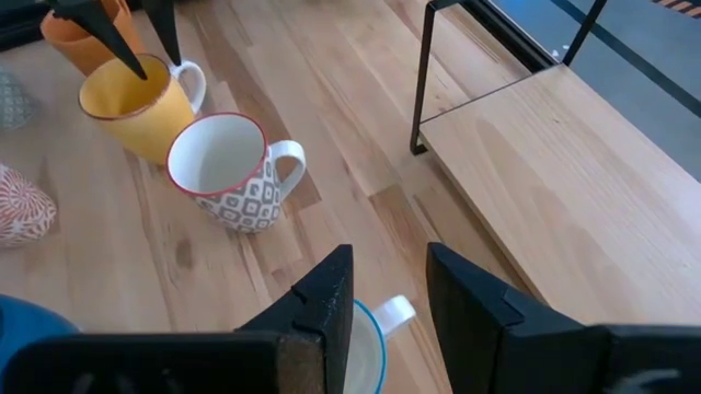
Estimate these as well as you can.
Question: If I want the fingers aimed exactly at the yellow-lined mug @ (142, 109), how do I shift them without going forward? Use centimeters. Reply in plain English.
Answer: The gripper is lined up with the yellow-lined mug @ (142, 109) once it moves 20.8 cm to the left and 1.7 cm up.

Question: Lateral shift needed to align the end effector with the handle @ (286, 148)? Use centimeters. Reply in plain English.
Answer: The lateral move that lines the hand up with the handle @ (286, 148) is 7.1 cm to the left.

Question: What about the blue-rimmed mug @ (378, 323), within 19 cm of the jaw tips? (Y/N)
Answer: Y

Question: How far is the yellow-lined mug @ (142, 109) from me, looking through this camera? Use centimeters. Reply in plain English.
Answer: The z-distance from the camera to the yellow-lined mug @ (142, 109) is 32.3 cm.

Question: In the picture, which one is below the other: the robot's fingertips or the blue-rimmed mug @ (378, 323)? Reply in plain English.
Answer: In the picture, the blue-rimmed mug @ (378, 323) is below the robot's fingertips.

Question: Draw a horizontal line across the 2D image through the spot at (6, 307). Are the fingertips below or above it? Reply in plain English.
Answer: In the 2D image, the fingertips are above the spot at (6, 307).

